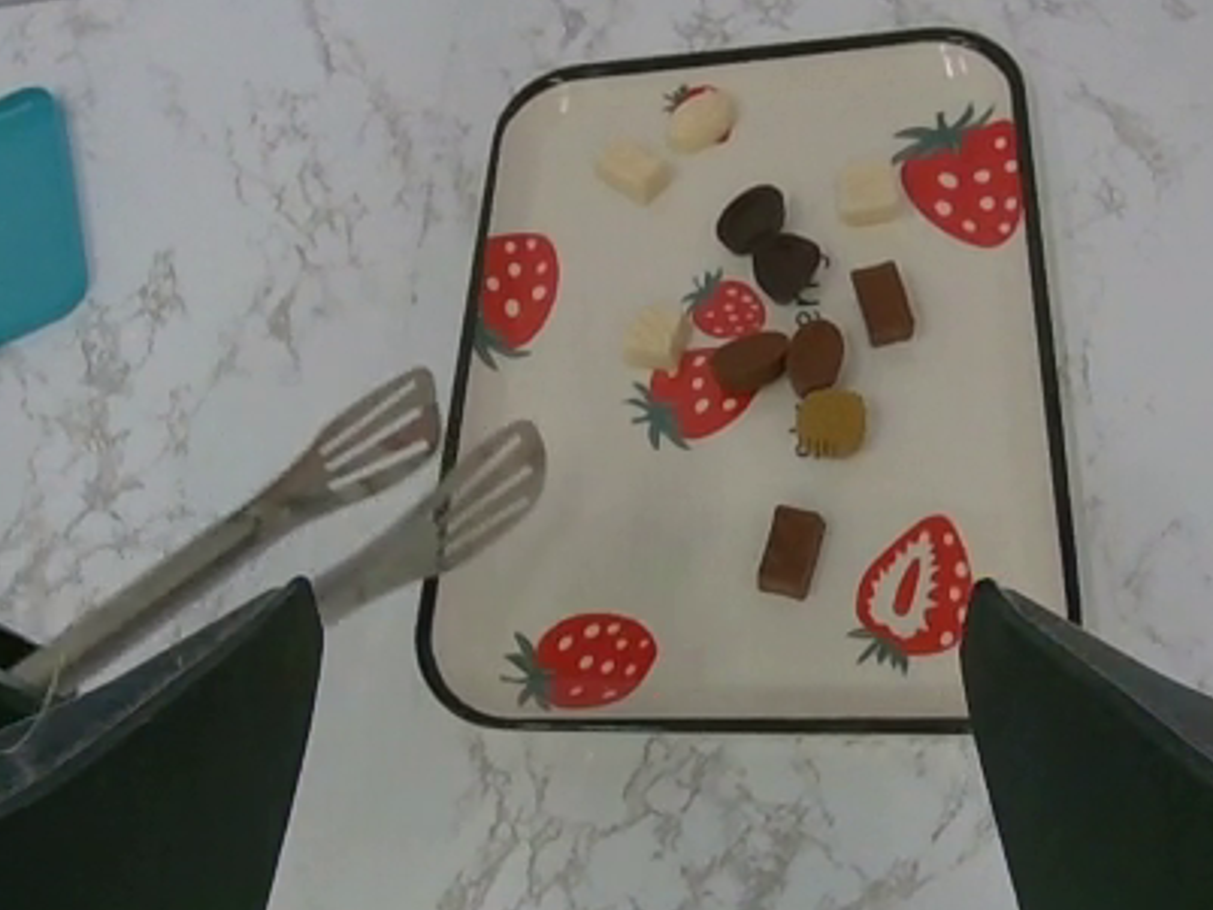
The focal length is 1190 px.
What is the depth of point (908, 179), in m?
0.564
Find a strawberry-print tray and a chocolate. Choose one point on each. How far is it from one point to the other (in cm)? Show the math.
Strawberry-print tray: at (615, 615), depth ~ 49.5 cm
Chocolate: at (791, 554), depth ~ 47.7 cm
Gap across the image ~ 7.6 cm
Depth gap = 49.5 - 47.7 = 1.8 cm
Distance = sqrt(gap across the image**2 + depth gap**2) = sqrt(7.6**2 + 1.8**2) = 7.8 cm
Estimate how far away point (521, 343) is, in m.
0.568
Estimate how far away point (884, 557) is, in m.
0.483
